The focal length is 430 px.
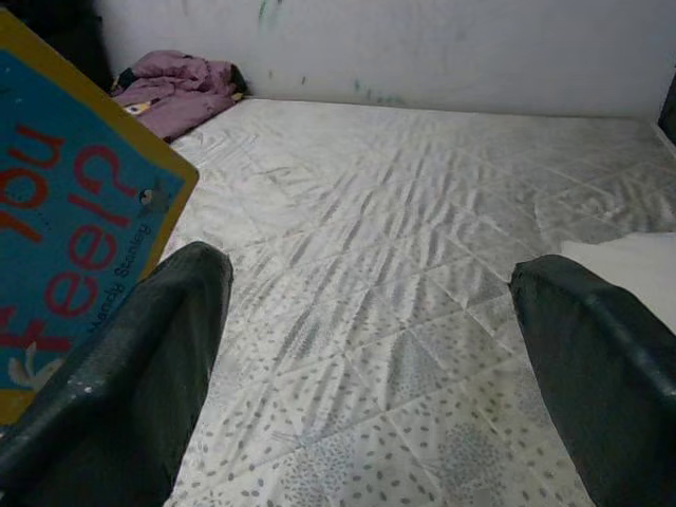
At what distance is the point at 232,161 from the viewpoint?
1.09m

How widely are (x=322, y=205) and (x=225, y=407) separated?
476 millimetres

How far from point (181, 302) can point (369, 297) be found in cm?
58.4

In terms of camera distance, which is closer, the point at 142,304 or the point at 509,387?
the point at 142,304

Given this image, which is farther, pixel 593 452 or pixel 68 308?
pixel 68 308

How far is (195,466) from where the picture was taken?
0.45 metres

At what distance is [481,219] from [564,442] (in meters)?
0.77

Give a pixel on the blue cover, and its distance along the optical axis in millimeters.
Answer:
[74, 233], 217 millimeters

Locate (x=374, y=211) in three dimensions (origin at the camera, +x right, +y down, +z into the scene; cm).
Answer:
(7.4, -7.3, 84.9)

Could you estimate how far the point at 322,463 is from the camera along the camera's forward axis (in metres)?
0.44

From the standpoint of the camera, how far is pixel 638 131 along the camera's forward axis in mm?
1099

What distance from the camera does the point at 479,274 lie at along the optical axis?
0.68 meters

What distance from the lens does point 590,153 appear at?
1.02 meters

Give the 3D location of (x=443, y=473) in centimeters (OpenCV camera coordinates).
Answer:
(10.6, 22.6, 42.9)

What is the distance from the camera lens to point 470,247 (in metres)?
0.74

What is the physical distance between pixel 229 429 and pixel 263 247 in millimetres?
352

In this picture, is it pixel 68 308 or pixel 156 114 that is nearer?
pixel 68 308

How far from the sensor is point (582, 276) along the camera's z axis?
0.08m
